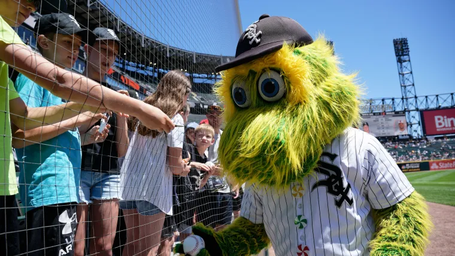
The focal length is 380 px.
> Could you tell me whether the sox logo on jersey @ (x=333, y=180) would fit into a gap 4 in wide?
no
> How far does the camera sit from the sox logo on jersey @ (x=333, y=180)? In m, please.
1.442 m
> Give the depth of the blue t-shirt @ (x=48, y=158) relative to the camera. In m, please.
1.658 m
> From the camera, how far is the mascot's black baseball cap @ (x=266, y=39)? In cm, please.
157.9 cm
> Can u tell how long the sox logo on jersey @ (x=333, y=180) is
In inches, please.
8.8 in
